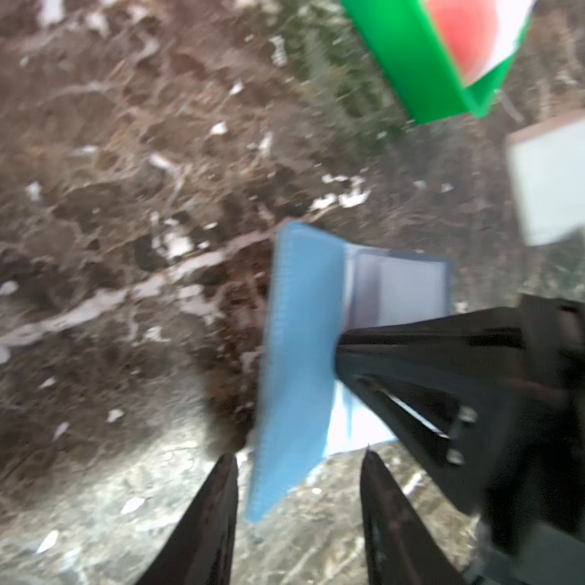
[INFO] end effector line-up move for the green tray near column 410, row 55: 6.0 centimetres right; 11.1 centimetres up
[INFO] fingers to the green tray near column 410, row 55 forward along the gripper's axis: 14.1 centimetres
